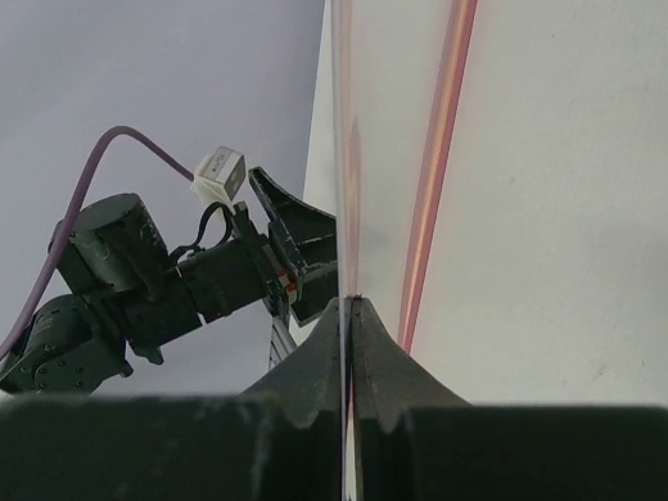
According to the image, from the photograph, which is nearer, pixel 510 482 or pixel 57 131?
pixel 510 482

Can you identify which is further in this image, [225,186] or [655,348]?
[225,186]

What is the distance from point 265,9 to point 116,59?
0.679 feet

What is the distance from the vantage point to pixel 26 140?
643mm

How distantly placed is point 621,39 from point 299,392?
0.774 feet

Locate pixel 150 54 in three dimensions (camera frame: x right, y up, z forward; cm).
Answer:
(-23.8, 25.5, 65.9)

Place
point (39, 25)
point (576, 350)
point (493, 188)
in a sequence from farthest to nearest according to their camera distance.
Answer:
point (39, 25) → point (493, 188) → point (576, 350)

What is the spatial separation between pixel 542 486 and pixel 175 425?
2.4 centimetres

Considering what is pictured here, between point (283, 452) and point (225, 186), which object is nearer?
point (283, 452)

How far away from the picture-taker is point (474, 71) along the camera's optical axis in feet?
1.10

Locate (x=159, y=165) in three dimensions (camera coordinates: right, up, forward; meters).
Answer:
(-0.242, 0.119, 0.708)

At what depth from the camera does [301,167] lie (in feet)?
2.56

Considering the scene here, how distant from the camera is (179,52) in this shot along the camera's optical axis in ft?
2.20

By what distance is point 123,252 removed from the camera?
0.36m

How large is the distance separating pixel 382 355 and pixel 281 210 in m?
0.30

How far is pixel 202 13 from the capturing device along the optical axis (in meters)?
0.66

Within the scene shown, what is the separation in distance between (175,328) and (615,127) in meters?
0.33

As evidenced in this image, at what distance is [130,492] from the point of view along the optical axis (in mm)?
31

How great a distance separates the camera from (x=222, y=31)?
67.9 cm

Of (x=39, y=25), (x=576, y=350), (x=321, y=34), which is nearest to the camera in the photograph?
(x=576, y=350)

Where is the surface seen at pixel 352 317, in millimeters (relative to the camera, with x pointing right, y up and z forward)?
(5, -17, 125)

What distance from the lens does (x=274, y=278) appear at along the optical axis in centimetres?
40.6

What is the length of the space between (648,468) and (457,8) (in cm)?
38.1
